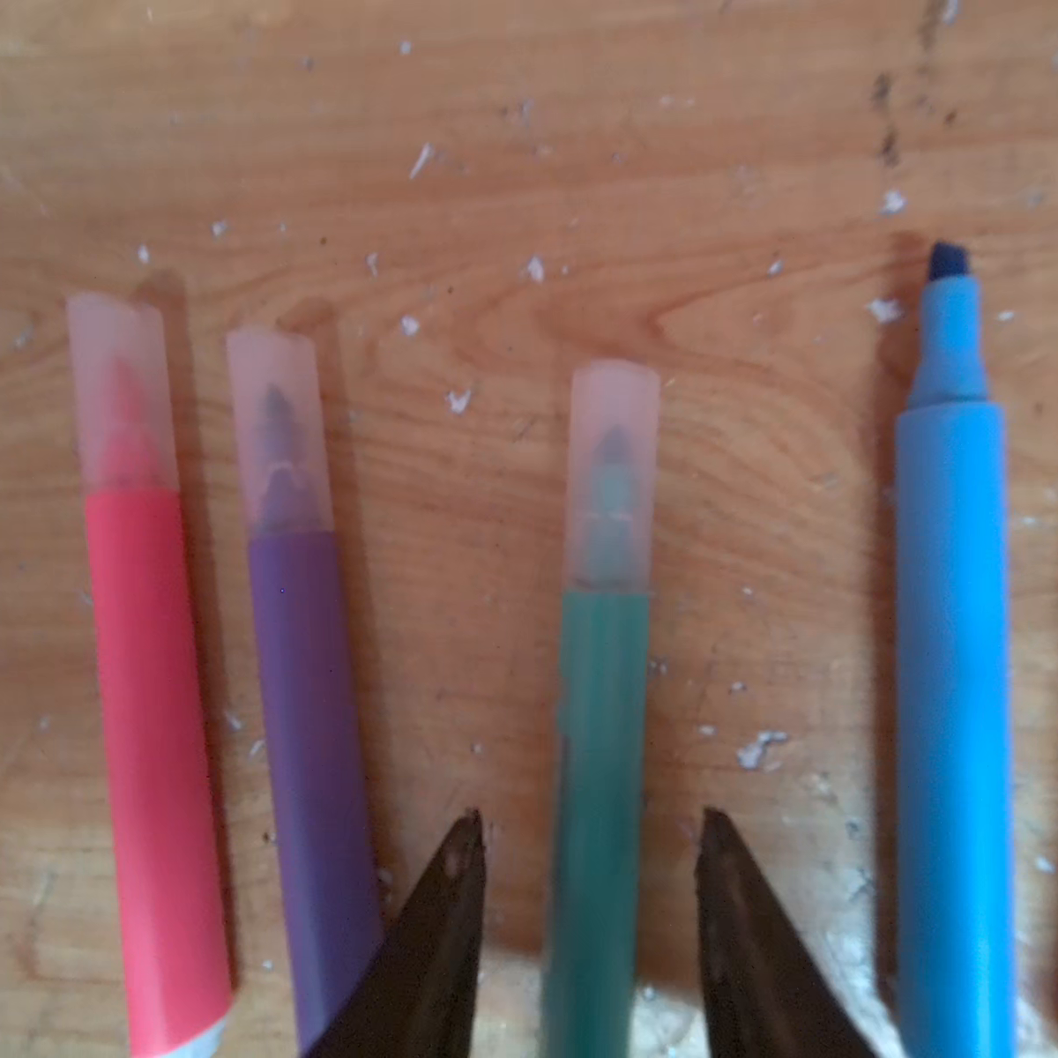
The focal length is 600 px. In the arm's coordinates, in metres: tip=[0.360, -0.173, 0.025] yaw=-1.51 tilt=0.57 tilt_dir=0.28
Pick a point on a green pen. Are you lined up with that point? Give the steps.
Green pen: pixel (600, 715)
Going straight down, the gripper lands at: (573, 846)
Gap right in the picture ≈ 0.004 m
Gap up in the picture ≈ 0.019 m
Picture right, in the arm's axes = (cos(yaw), sin(yaw)) = (cos(-1.51), sin(-1.51)) = (0.061, -0.998)
Picture up, in the arm's axes = (-sin(yaw), cos(yaw)) = (0.998, 0.061)
Move = gap right × picture right + gap up × picture up = 0.004 × (0.061, -0.998) + 0.019 × (0.998, 0.061) = (0.019, -0.003) m
Target = tip + move = (0.360, -0.173) + (0.019, -0.003) = (0.379, -0.176) m
Distance to move = √(0.019² + (-0.003)²) = 0.019 m
Lined up (within 0.02 m)? 0.019 < 0.02, so yes
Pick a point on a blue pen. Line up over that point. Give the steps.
Blue pen: pixel (949, 642)
Going straight down, the gripper lands at: (573, 846)
Gap right in the picture ≈ 0.058 m
Gap up in the picture ≈ 0.031 m
Picture right, in the arm's axes = (cos(yaw), sin(yaw)) = (cos(-1.51), sin(-1.51)) = (0.061, -0.998)
Picture up, in the arm's axes = (-sin(yaw), cos(yaw)) = (0.998, 0.061)
Move = gap right × picture right + gap up × picture up = 0.058 × (0.061, -0.998) + 0.031 × (0.998, 0.061) = (0.034, -0.056) m
Target = tip + move = (0.360, -0.173) + (0.034, -0.056) = (0.394, -0.229) m
Distance to move = √(0.034² + (-0.056)²) = 0.066 m
Already lined up (within 0.02 m)? 0.066 ≥ 0.02, so no
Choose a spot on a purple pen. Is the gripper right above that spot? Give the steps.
Purple pen: pixel (303, 697)
Going straight down, the gripper lands at: (573, 846)
Gap right in the picture ≈ -0.049 m
Gap up in the picture ≈ 0.020 m
Picture right, in the arm's axes = (cos(yaw), sin(yaw)) = (cos(-1.51), sin(-1.51)) = (0.061, -0.998)
Picture up, in the arm's axes = (-sin(yaw), cos(yaw)) = (0.998, 0.061)
Move = gap right × picture right + gap up × picture up = -0.049 × (0.061, -0.998) + 0.020 × (0.998, 0.061) = (0.017, 0.050) m
Target = tip + move = (0.360, -0.173) + (0.017, 0.050) = (0.377, -0.123) m
Distance to move = √(0.017² + 0.050²) = 0.053 m
Lined up (within 0.02 m)? 0.053 ≥ 0.02, so no
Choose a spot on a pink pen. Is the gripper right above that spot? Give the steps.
Pink pen: pixel (146, 686)
Going straight down, the gripper lands at: (573, 846)
Gap right in the picture ≈ -0.080 m
Gap up in the picture ≈ 0.022 m
Picture right, in the arm's axes = (cos(yaw), sin(yaw)) = (cos(-1.51), sin(-1.51)) = (0.061, -0.998)
Picture up, in the arm's axes = (-sin(yaw), cos(yaw)) = (0.998, 0.061)
Move = gap right × picture right + gap up × picture up = -0.080 × (0.061, -0.998) + 0.022 × (0.998, 0.061) = (0.017, 0.081) m
Target = tip + move = (0.360, -0.173) + (0.017, 0.081) = (0.377, -0.092) m
Distance to move = √(0.017² + 0.081²) = 0.083 m
Lined up (within 0.02 m)? 0.083 ≥ 0.02, so no
